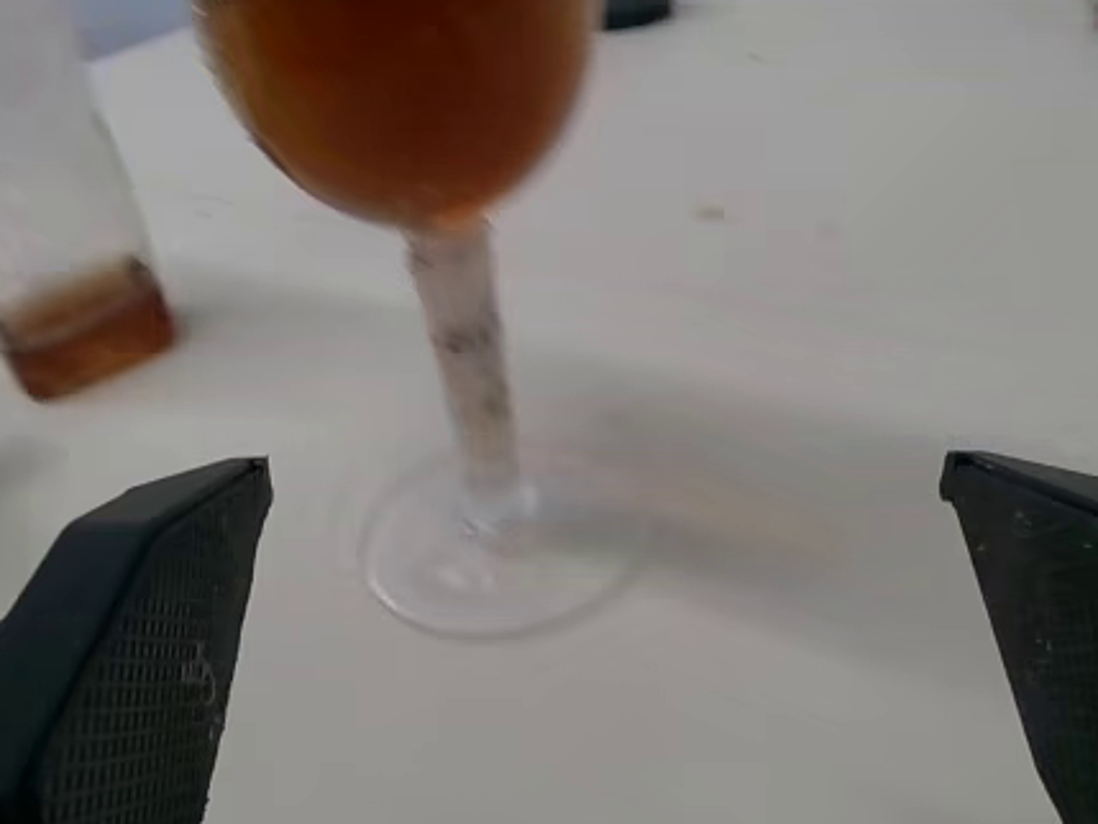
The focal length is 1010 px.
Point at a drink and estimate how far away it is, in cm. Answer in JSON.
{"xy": [397, 47], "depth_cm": 15.0}
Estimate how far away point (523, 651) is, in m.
0.202
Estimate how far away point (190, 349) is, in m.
0.336
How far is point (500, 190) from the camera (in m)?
0.173
